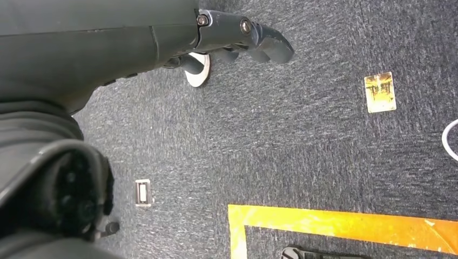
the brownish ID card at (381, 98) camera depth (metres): 0.524
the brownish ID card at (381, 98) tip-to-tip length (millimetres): 86
